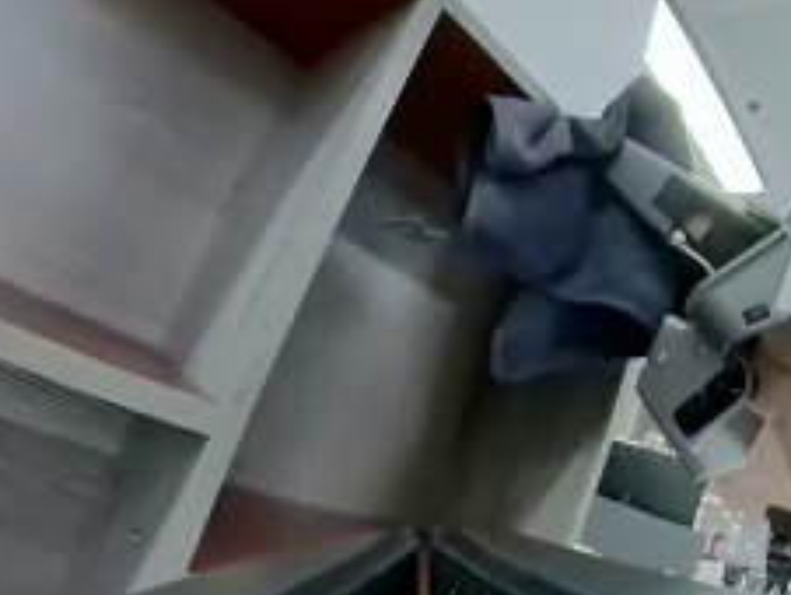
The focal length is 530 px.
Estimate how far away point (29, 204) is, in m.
0.239
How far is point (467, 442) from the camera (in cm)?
42.6
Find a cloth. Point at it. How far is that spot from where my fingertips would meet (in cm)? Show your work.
Where the fingertips would meet: pixel (458, 519), depth ≈ 11.0 cm
Cloth: pixel (586, 264), depth ≈ 28.4 cm
Ahead = object depth − fingertip depth = 28.4 − 11.0 = 17.4 cm
Right of the fingertips ≈ 8.3 cm
Down from the fingertips ≈ -6.0 cm
Distance = √(ahead² + right² + down²) = √(17.4² + 8.3² + (-6.0)²) = 20.2 cm
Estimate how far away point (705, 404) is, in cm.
22.9
